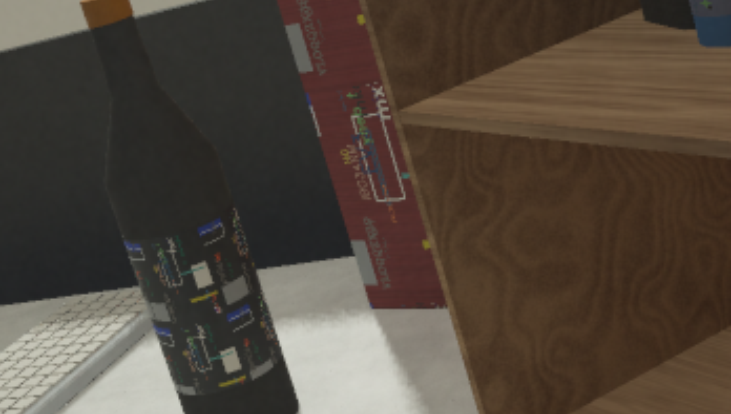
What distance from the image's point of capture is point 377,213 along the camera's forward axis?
1.038 m

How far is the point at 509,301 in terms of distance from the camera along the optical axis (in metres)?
0.777

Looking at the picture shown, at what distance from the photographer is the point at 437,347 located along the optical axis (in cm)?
97.0

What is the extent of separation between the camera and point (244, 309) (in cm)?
89.2

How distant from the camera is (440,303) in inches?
40.83

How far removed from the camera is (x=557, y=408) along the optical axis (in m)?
0.801

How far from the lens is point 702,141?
53.5 cm

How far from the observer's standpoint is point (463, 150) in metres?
0.751

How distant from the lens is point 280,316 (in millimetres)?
1122
